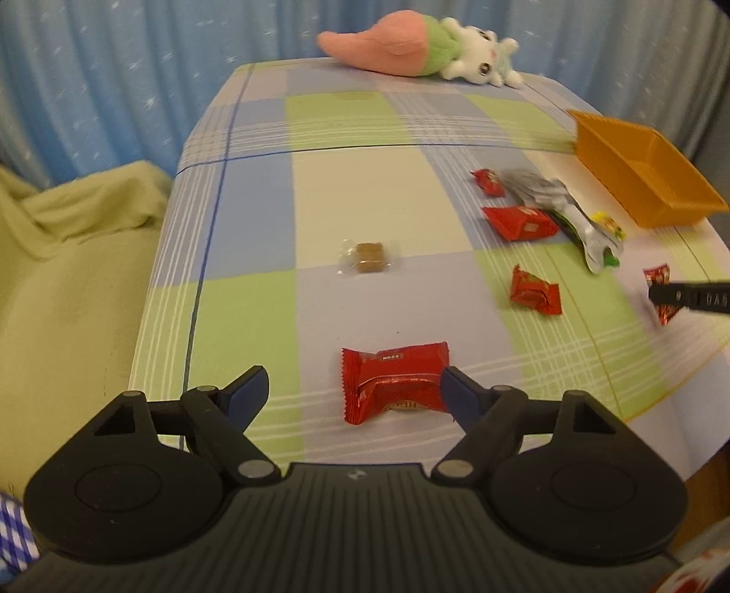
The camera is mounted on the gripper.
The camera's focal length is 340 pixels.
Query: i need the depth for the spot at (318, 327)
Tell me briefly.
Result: Roughly 230 millimetres.
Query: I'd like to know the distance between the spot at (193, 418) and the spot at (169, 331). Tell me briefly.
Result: It's about 174 millimetres.
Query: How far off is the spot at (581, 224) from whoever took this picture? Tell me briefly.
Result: 273 millimetres.
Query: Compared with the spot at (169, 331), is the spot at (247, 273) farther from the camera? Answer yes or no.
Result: yes
